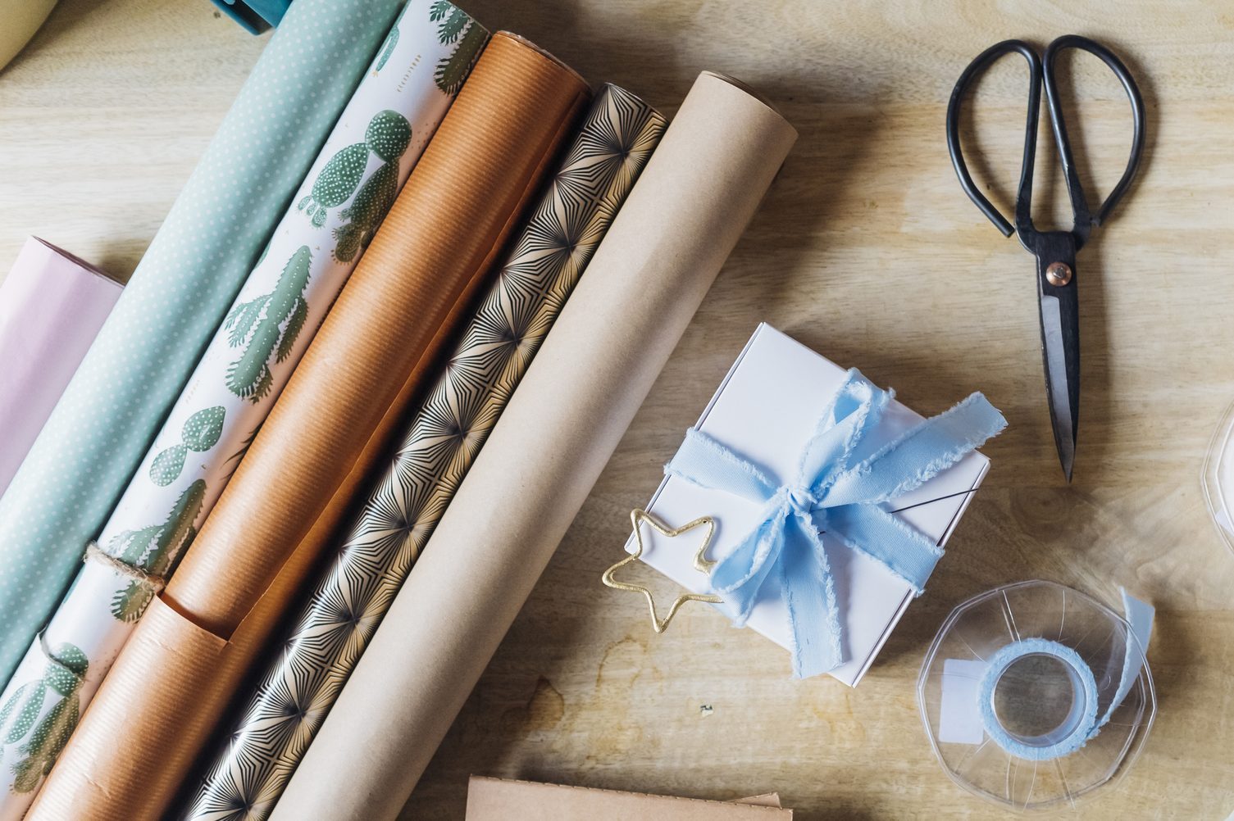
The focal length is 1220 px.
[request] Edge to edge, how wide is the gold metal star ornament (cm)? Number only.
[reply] 4.5
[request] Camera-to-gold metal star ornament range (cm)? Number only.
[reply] 49.6
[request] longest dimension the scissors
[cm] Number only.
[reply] 18.2
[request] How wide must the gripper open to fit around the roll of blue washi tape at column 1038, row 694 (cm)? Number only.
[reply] 9.8
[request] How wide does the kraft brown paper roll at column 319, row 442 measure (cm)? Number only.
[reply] 4.4
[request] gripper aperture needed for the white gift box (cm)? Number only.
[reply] 12.0
